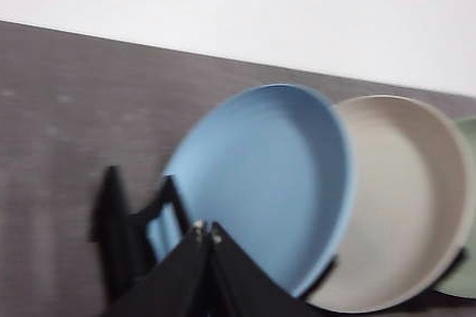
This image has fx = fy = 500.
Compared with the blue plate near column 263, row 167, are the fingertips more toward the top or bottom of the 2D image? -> Bottom.
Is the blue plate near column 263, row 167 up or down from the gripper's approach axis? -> Down.
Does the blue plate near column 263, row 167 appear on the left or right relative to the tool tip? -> Right.
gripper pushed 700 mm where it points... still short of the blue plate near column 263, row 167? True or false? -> False.
